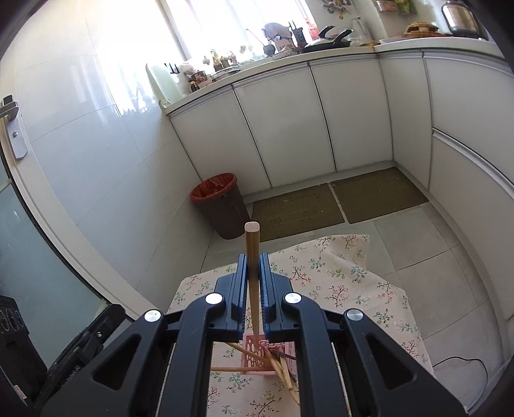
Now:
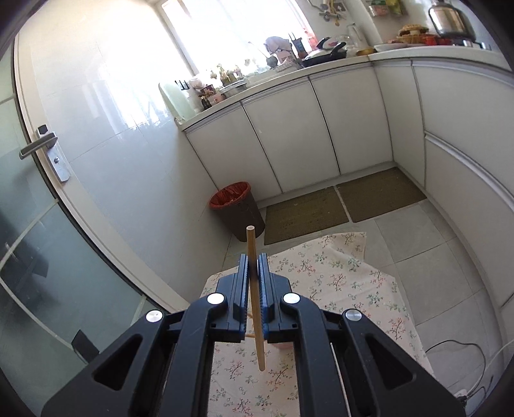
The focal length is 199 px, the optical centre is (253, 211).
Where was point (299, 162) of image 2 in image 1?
[292, 155]
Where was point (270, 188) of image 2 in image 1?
[258, 182]
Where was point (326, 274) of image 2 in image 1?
[324, 285]
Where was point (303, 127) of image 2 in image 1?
[299, 116]
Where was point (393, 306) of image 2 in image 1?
[405, 327]
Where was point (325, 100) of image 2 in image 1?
[325, 89]
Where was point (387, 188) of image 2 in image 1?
[386, 189]
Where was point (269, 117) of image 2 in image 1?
[262, 103]
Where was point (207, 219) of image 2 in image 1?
[187, 213]
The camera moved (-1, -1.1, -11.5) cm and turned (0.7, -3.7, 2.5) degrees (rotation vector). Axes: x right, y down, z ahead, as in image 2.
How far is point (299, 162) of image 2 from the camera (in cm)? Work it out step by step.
Same point in image 1: (292, 155)
Lens distortion: small
Corrected for the turn = (292, 155) rotated by (-0.7, 3.7, -2.5) degrees = (303, 155)
Shift in y = 155 - 162 = -7 px, too small to triangulate
Estimated depth: about 115.8 cm
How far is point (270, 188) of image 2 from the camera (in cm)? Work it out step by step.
Same point in image 1: (258, 182)
Lens distortion: small
Corrected for the turn = (258, 182) rotated by (-0.7, 3.7, -2.5) degrees = (270, 184)
Shift in y = 184 - 188 = -4 px, too small to triangulate
Estimated depth: about 129.2 cm
